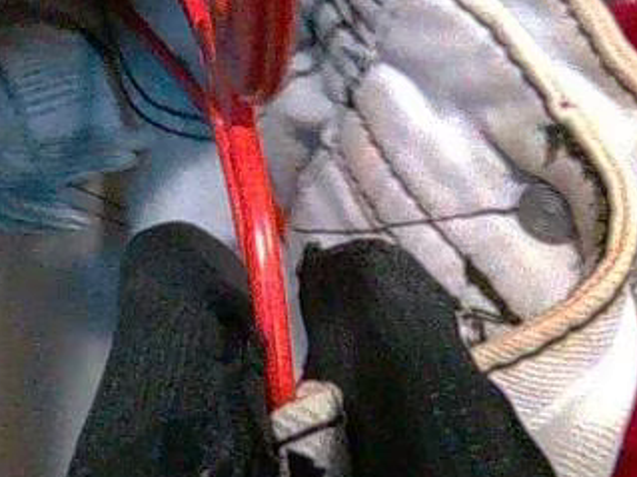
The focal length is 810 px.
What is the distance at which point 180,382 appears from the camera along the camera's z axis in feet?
0.22

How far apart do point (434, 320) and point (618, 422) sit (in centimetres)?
3.0

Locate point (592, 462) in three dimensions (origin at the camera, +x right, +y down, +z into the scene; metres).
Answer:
(0.029, 0.024, 0.092)

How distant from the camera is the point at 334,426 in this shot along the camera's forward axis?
0.07 meters

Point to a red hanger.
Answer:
[252,154]

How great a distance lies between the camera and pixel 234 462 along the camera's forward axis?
0.06 metres

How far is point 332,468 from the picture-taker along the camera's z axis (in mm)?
70

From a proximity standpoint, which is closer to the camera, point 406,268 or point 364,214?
point 406,268

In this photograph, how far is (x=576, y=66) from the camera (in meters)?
0.10

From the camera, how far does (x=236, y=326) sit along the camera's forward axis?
76 millimetres

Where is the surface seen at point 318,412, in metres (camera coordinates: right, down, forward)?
(0.000, 0.015, 0.071)

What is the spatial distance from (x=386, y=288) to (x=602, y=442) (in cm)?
3.2

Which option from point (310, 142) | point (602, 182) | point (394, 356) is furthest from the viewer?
point (310, 142)

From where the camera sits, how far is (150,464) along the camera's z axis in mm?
62

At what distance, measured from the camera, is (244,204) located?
0.09 meters

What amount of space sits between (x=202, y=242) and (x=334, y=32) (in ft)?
0.17
